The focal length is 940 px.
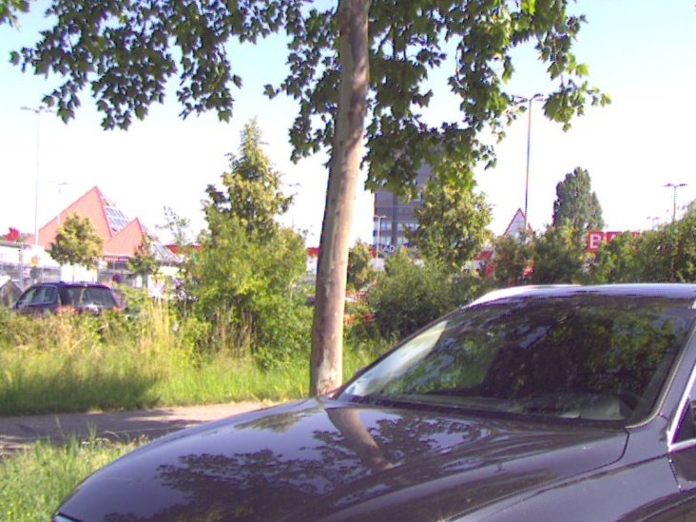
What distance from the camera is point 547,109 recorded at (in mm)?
9871

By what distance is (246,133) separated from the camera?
2582 cm

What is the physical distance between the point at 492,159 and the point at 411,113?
1046 millimetres

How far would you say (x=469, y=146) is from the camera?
379 inches

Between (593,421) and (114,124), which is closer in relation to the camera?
(593,421)

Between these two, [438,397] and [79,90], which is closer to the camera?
[438,397]

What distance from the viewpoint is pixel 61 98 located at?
29.7 ft

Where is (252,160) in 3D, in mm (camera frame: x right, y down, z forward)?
(-2580, -2595, 25627)

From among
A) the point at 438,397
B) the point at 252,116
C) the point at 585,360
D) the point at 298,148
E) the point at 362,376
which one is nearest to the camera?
the point at 438,397

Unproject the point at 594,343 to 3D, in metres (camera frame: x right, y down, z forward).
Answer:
(1.19, 0.39, 4.58)

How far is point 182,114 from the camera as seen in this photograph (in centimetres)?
971

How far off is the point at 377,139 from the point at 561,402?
5.86m

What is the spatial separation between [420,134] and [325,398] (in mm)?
6524

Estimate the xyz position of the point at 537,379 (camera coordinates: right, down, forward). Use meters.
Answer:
(0.94, 0.57, 4.68)

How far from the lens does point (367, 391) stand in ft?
13.6

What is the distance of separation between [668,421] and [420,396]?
3.42 feet

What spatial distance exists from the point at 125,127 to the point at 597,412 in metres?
7.54

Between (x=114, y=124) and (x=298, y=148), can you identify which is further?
(x=298, y=148)

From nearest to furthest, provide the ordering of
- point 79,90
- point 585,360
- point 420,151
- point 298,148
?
point 585,360
point 79,90
point 420,151
point 298,148

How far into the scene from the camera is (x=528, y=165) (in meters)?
50.9

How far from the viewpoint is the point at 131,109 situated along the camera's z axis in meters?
10.7

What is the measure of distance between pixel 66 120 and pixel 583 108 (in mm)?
5094

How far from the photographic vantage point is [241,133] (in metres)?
26.0
